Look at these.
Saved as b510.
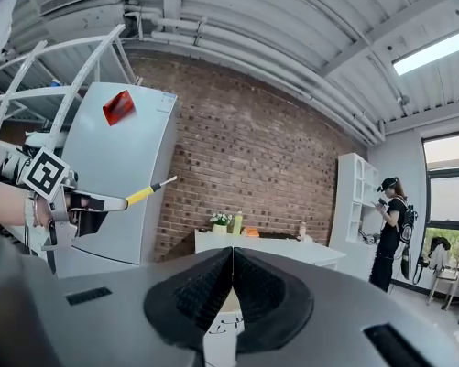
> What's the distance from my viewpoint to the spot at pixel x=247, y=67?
1.21 metres
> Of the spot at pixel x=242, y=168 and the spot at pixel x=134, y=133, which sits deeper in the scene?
the spot at pixel x=242, y=168
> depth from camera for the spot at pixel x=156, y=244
1.09 metres
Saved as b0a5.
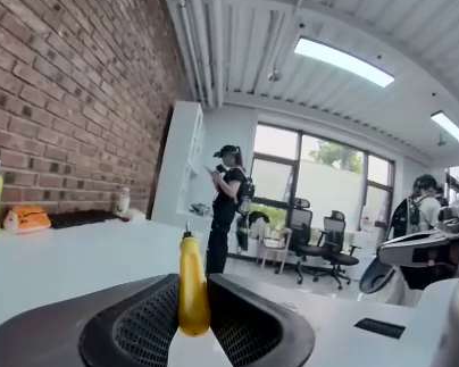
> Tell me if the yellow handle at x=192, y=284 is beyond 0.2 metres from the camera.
no
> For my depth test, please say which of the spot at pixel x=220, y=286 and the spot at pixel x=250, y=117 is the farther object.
the spot at pixel x=250, y=117
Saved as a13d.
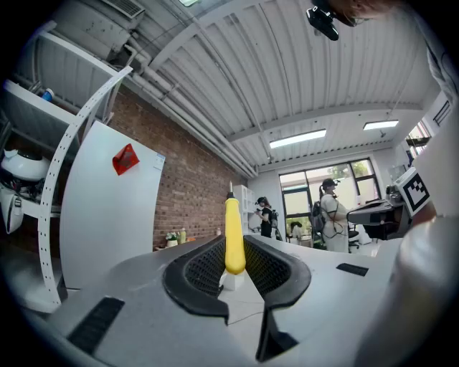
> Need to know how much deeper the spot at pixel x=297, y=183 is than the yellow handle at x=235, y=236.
3.30 metres
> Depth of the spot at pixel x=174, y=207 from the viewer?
1.30 metres
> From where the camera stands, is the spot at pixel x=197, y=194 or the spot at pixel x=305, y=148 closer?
the spot at pixel x=197, y=194
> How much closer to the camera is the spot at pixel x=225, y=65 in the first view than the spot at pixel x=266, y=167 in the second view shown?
1.97 metres
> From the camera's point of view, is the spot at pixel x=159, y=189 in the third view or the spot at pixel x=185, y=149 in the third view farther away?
the spot at pixel x=185, y=149 in the third view
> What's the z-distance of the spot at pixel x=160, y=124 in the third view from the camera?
1.25 metres
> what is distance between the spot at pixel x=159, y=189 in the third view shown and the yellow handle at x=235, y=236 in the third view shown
1.39 metres
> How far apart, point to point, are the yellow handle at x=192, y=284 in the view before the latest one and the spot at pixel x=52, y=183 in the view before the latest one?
0.77 metres
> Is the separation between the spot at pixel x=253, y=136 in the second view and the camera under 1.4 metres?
no
